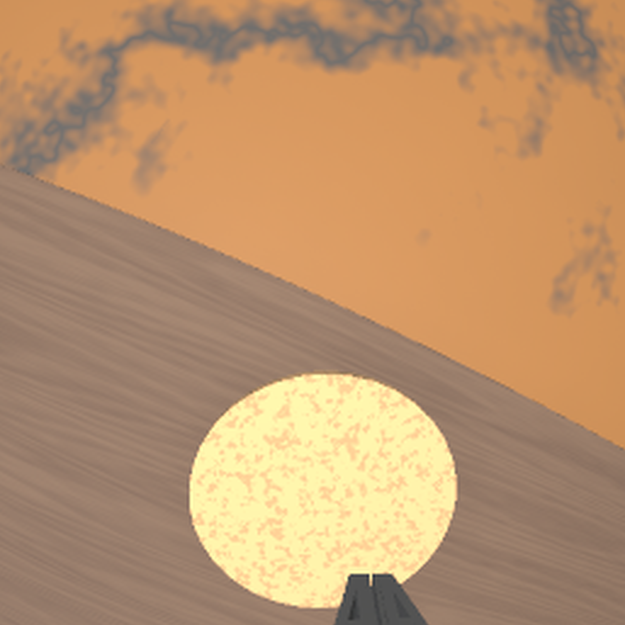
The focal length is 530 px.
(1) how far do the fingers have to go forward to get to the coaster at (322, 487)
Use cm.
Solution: 5.1 centimeters
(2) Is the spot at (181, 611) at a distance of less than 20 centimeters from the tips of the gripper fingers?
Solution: yep
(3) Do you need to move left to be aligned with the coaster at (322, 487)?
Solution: yep
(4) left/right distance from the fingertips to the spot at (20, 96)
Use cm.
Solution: 10.8 centimeters left
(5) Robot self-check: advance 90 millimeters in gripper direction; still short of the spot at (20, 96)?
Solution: nope
